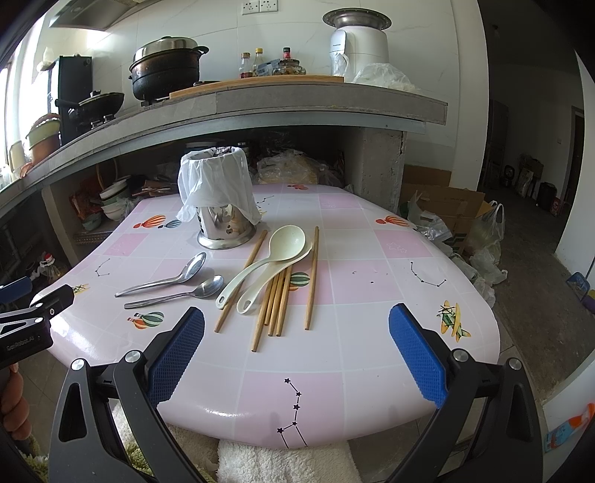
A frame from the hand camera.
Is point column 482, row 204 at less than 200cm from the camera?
yes
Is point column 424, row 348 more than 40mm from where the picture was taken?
yes
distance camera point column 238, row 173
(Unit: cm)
Estimated at 34.9cm.
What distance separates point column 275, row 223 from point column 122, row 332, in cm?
roughly 34.9cm
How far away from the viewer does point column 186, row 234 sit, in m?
Approximately 0.445m.
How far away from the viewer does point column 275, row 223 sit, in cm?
47.1cm or so.
